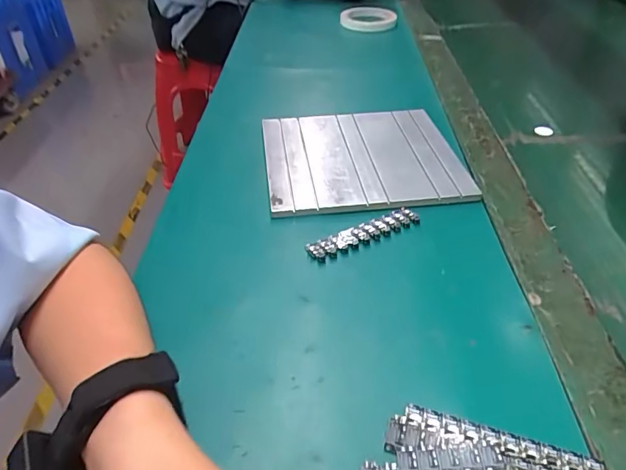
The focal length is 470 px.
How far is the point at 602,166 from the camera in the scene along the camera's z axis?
0.54 meters

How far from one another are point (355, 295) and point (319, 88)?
1.495ft

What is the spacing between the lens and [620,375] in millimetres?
302

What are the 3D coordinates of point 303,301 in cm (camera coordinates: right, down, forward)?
(-0.8, 5.0, 35.4)

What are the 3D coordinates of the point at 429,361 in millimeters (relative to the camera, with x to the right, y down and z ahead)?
(78, 85, 312)

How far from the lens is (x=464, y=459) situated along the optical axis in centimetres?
25.0

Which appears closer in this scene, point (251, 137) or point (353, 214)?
point (353, 214)

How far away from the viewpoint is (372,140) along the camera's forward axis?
503 mm

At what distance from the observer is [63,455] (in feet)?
0.67

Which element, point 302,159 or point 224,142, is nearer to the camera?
point 302,159

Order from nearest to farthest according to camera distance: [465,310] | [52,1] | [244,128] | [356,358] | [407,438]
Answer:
1. [407,438]
2. [356,358]
3. [465,310]
4. [244,128]
5. [52,1]

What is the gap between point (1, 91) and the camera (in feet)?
6.80

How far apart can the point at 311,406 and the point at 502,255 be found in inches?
8.29

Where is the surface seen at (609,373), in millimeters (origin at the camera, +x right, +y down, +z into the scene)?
(192, 90, 302)

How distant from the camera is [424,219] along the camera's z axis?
1.406ft

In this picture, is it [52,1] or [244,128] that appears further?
[52,1]

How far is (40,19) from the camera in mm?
2241

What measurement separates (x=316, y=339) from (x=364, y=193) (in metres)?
0.17

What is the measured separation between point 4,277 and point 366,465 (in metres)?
0.22

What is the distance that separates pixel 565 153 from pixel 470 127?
112mm

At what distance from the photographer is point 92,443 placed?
7.95 inches

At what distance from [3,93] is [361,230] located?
7.549ft

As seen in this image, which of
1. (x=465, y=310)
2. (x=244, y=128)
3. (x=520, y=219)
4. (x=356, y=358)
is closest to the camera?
(x=356, y=358)
